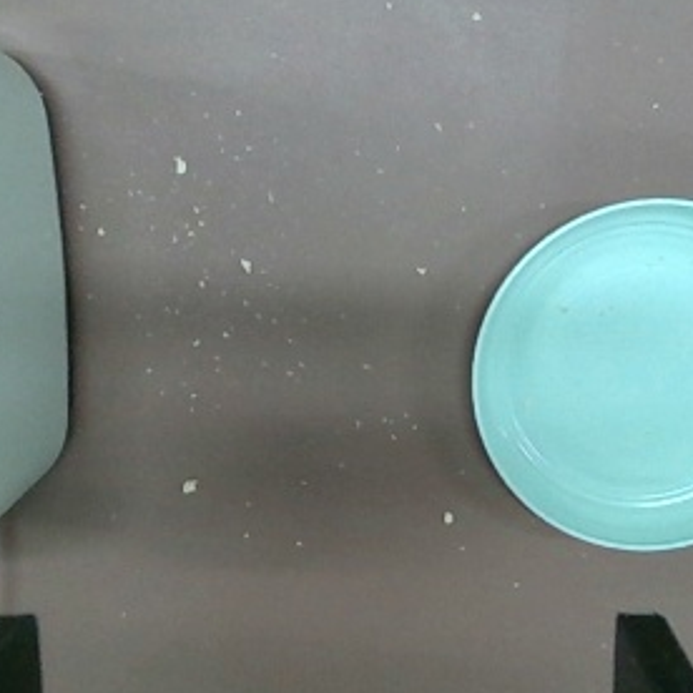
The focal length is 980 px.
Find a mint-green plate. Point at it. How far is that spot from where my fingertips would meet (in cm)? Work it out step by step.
Where the fingertips would meet: pixel (331, 634), depth ≈ 16.4 cm
Mint-green plate: pixel (654, 362), depth ≈ 54.8 cm
Ahead = object depth - fingertip depth = 54.8 - 16.4 = 38.4 cm
Right of the fingertips ≈ 15.8 cm
Down from the fingertips ≈ -0.8 cm
Distance = √(ahead² + right² + down²) = √(38.4² + 15.8² + (-0.8)²) = 41.5 cm
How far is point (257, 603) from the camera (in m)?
0.57
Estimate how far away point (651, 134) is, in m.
0.53
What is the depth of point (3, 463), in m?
0.45
